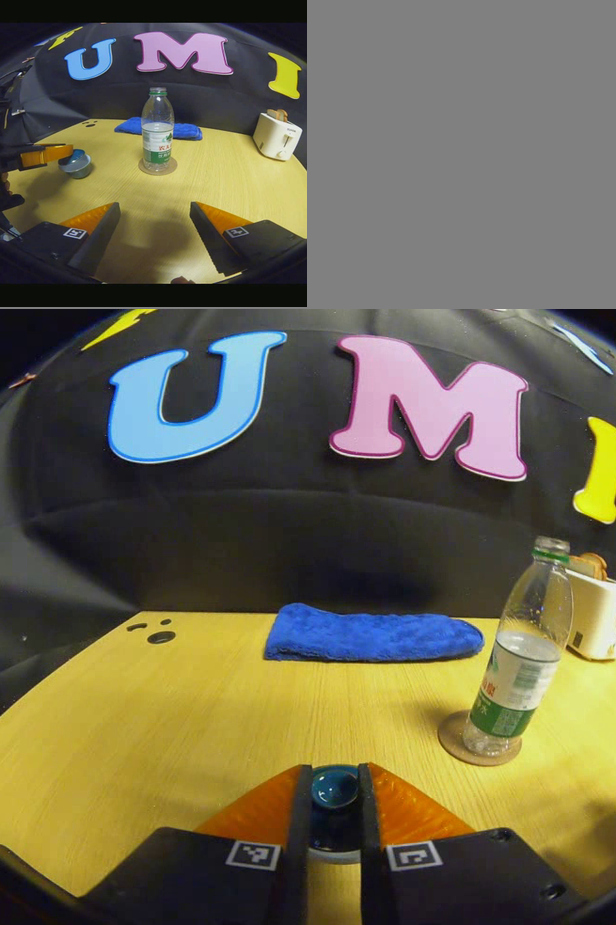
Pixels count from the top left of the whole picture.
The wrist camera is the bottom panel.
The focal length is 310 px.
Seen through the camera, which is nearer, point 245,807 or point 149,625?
point 245,807

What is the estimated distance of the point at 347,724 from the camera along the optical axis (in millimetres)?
302

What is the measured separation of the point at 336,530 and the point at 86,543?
510mm

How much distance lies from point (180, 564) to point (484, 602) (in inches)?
23.99

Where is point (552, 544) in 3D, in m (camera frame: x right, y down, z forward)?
(0.179, -0.066, 0.165)

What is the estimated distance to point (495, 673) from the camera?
8.20 inches

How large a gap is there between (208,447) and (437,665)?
0.53 m

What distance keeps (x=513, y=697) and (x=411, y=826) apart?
176mm

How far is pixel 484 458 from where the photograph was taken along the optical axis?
1.262ft

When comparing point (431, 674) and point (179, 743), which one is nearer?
point (179, 743)

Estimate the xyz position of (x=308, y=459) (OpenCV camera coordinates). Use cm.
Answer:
(-0.4, -28.1, 42.2)

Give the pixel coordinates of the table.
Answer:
[150,729]

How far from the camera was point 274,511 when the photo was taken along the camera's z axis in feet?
1.56

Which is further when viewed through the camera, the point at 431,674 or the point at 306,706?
the point at 431,674

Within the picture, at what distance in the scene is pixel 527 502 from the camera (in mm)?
418

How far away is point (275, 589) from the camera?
1.865ft

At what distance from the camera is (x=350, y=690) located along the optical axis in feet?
1.21

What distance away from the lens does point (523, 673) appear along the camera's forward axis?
0.605 feet
